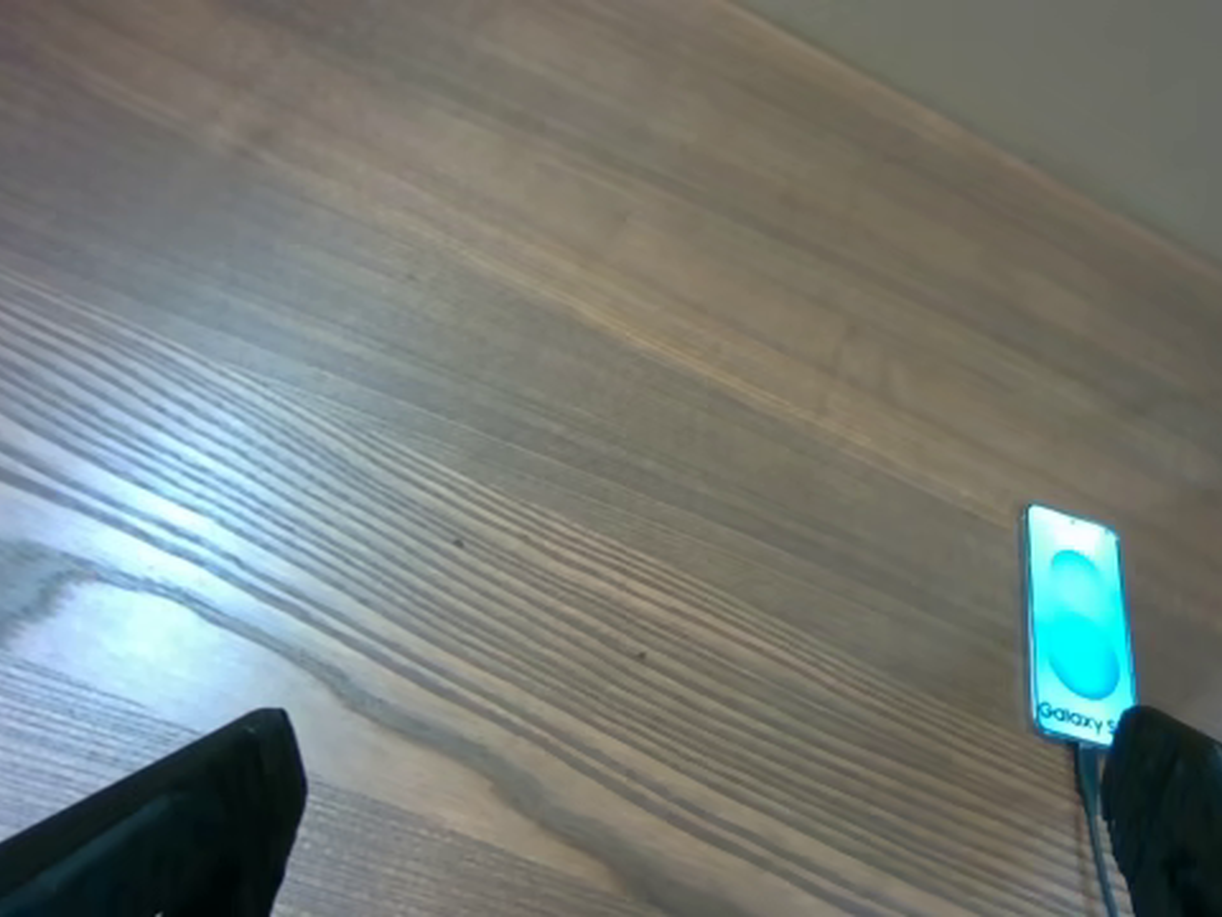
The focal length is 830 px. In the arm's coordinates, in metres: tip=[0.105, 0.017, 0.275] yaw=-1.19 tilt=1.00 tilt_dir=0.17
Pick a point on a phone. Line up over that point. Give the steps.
Phone: at (1083, 676)
Where the gripper would land: (480, 868)
Gap right in the image ≈ 0.325 m
Gap up in the image ≈ 0.108 m
Image right, in the arm's axes = (cos(yaw), sin(yaw)) = (cos(-1.19), sin(-1.19)) = (0.372, -0.928)
Image up, in the arm's axes = (-sin(yaw), cos(yaw)) = (0.928, 0.372)
Move = gap right * image right + gap up * image up = 0.325 * (0.372, -0.928) + 0.108 * (0.928, 0.372) = (0.221, -0.261) m
New position = tip + move = (0.105, 0.017) + (0.221, -0.261) = (0.326, -0.244) m
Length of the move = sqrt(0.221^2 + (-0.261)^2) = 0.342 m
Lined up before moving (within 0.02 m)? 0.342 >= 0.02, so no
